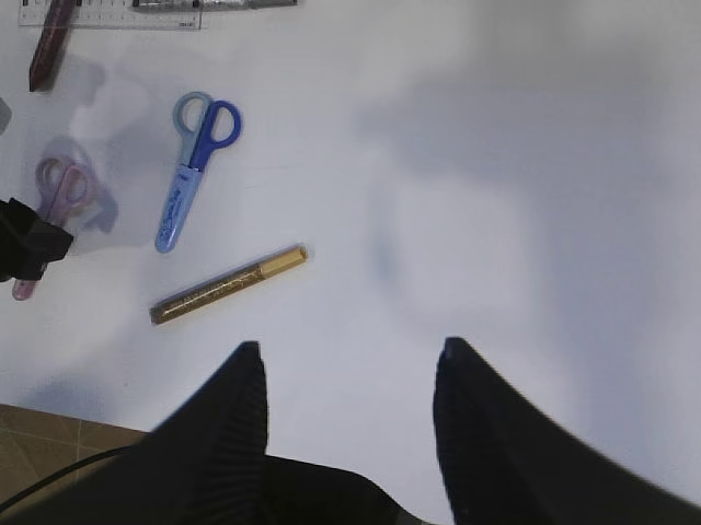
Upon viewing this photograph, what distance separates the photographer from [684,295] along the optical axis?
32.8 centimetres

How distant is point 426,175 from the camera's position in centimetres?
36.6

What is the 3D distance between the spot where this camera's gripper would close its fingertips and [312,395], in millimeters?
281

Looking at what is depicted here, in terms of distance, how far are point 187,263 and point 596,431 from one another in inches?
12.05

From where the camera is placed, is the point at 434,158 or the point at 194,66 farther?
the point at 194,66

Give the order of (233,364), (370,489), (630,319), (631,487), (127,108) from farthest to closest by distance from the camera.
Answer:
1. (127,108)
2. (370,489)
3. (630,319)
4. (233,364)
5. (631,487)

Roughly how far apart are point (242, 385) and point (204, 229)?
0.328m

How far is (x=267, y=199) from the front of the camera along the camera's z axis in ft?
1.296

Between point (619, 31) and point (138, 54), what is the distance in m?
0.342

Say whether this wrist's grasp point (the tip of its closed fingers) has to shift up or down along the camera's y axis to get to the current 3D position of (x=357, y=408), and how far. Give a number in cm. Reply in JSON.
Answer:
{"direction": "down", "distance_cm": 9.2}

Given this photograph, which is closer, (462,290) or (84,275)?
(462,290)

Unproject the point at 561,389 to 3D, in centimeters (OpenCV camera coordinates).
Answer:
(13.3, 9.5, 34.6)

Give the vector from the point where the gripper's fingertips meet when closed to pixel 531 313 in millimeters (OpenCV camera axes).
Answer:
(117, 21, 229)

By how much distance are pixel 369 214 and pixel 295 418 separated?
15.7 centimetres

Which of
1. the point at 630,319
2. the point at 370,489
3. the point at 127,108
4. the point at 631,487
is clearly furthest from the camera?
the point at 127,108

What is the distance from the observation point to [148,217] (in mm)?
420

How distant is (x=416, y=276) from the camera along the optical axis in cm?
36.8

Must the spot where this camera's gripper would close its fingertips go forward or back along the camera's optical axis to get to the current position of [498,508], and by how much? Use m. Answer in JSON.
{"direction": "back", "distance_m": 0.043}

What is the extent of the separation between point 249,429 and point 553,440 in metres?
0.054

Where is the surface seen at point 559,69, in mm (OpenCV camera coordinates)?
(131, -110, 344)

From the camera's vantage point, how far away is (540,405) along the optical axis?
0.349m

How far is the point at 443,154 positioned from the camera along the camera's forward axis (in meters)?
0.363

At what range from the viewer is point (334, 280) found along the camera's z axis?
1.256 feet

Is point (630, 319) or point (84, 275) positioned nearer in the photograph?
point (630, 319)

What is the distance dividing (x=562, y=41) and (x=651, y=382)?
0.722ft

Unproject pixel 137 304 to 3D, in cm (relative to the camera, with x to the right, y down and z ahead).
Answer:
(-16.8, 4.9, 42.3)

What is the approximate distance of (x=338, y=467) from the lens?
15.07 inches
